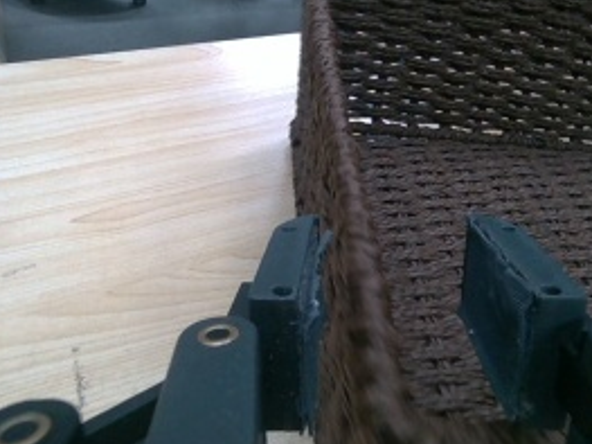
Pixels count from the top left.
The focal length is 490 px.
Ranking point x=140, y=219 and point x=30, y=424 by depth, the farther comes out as point x=140, y=219.
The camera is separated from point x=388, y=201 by 26.2 centimeters.
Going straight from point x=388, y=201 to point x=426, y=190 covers 2.6 centimeters.
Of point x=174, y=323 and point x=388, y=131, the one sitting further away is point x=388, y=131.
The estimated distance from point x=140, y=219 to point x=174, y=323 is 7.2 centimeters.
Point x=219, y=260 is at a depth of 26.1 centimeters.
